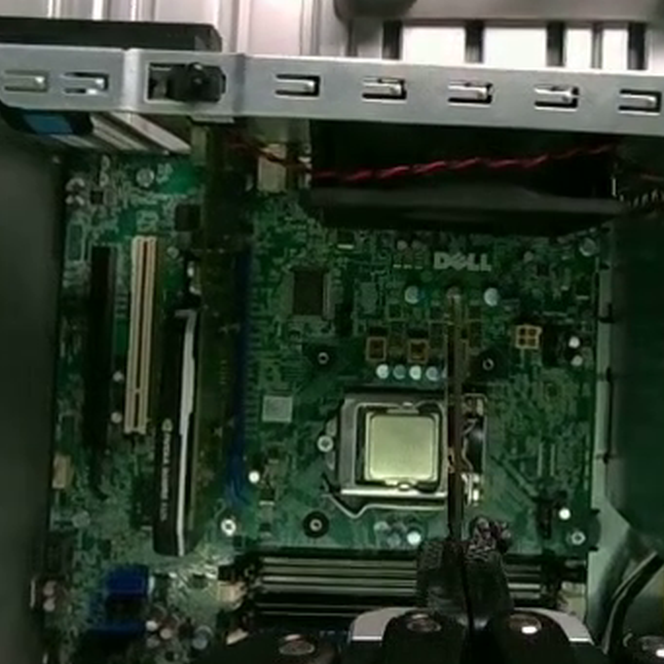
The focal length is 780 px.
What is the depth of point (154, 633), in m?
0.339
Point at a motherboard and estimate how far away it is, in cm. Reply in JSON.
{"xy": [320, 456], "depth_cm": 34.9}
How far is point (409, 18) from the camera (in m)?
0.367
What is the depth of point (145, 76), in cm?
19.5
